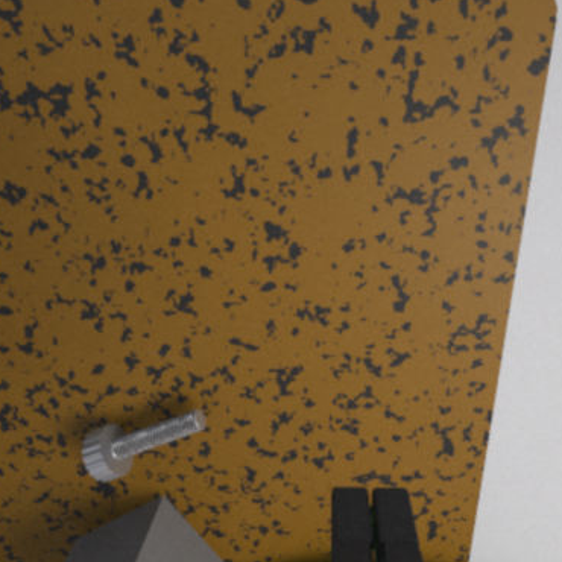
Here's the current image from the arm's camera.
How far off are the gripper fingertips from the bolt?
15.7 cm.
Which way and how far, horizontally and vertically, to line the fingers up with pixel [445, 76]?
3.3 cm to the right, 8.8 cm up.
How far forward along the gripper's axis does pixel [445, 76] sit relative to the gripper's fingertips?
11.6 cm.
